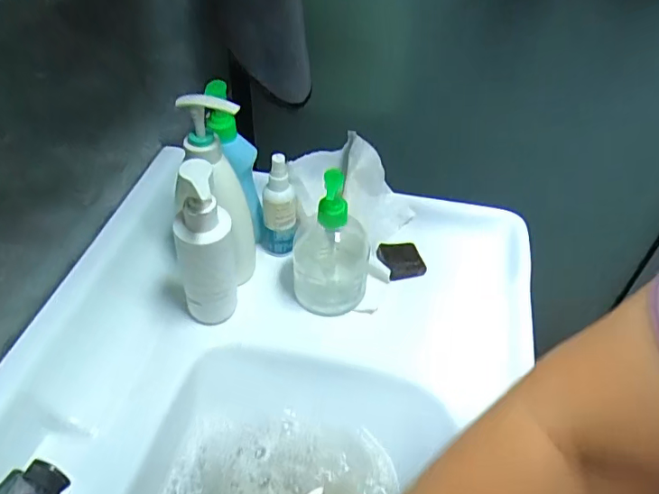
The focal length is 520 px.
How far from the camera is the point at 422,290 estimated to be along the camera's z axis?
0.759m

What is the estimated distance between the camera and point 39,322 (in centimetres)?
55.5

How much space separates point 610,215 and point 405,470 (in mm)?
965

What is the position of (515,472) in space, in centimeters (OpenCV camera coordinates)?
(9.8, 11.8, 27.4)

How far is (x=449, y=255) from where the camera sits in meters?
0.719

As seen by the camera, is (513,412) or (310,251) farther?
(310,251)

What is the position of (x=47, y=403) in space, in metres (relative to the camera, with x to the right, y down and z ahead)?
(-0.259, 0.144, 0.482)

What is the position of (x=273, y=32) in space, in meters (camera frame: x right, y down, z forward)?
(-0.066, -0.252, 0.613)

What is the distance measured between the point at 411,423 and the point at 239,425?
0.180 meters

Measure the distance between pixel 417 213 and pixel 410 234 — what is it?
31mm

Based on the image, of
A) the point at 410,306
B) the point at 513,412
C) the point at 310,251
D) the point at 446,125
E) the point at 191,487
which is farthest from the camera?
the point at 446,125

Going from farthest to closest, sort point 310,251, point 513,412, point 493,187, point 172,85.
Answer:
point 493,187 > point 172,85 > point 310,251 > point 513,412

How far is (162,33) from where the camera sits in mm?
640

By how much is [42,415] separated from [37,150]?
0.244 meters

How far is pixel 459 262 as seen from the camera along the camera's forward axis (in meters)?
0.725

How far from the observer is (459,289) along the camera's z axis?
29.52 inches

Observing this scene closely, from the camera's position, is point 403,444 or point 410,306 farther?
point 410,306

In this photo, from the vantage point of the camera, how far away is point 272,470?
53.0 cm

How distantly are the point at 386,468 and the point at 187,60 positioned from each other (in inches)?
21.76

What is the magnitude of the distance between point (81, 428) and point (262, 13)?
1.556 feet

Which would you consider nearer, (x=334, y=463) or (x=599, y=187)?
(x=334, y=463)

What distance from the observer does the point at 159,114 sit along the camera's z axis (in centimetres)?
68.9

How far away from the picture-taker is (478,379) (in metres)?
0.797
